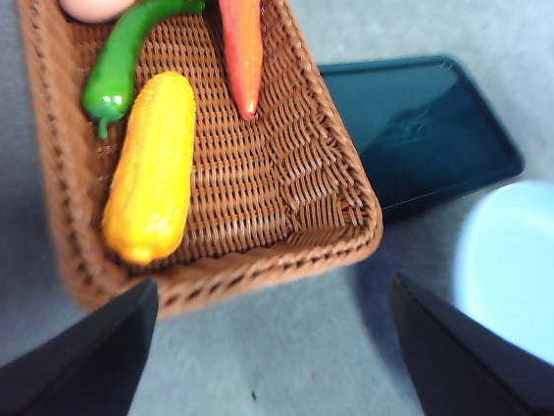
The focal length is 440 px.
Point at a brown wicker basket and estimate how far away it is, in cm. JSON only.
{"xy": [284, 256], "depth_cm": 25.7}
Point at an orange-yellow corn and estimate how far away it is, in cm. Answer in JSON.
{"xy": [151, 165], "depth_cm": 26.1}
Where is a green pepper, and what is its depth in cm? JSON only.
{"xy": [122, 58], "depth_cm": 30.7}
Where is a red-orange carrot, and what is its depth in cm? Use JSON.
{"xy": [238, 23], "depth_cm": 35.2}
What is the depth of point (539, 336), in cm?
38.3
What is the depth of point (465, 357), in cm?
8.2
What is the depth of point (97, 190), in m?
0.276
